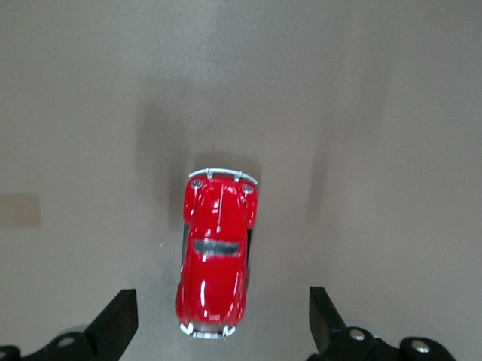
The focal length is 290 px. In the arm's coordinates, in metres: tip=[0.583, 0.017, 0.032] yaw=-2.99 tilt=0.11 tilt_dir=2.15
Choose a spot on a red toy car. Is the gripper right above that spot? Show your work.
Red toy car: pixel (220, 195)
Going straight down, the gripper lands at: (225, 290)
Offset right in the image ≈ -0.001 m
Offset up in the image ≈ 0.054 m
Image right, in the arm's axes = (cos(yaw), sin(yaw)) = (cos(-2.99), sin(-2.99)) = (-0.989, -0.151)
Image up, in the arm's axes = (-sin(yaw), cos(yaw)) = (0.151, -0.989)
Move = offset right × image right + offset up × image up = -0.001 × (-0.989, -0.151) + 0.054 × (0.151, -0.989) = (0.009, -0.053) m
Goal = tip + move = (0.583, 0.017) + (0.009, -0.053) = (0.592, -0.036) m
Distance to move = √(0.009² + (-0.053)²) = 0.054 m
Lined up (within 0.02 m)? 0.054 ≥ 0.02, so no
